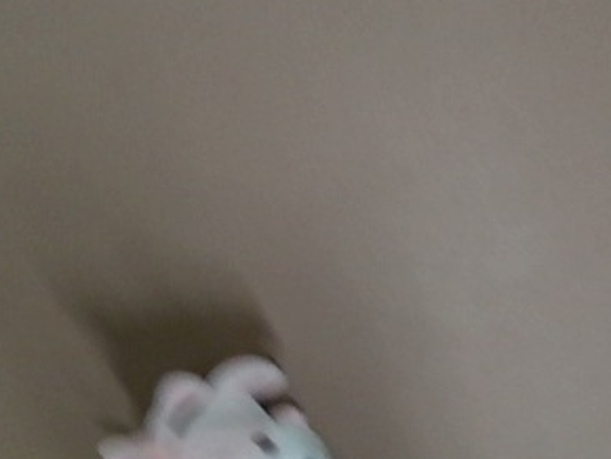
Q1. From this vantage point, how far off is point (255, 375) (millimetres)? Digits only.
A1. 571

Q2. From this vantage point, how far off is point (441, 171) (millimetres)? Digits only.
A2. 566

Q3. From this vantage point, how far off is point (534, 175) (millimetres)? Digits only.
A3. 566

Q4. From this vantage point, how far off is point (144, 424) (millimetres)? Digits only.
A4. 638

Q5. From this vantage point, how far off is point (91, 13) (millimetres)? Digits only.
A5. 525

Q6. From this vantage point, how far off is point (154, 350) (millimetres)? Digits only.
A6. 615

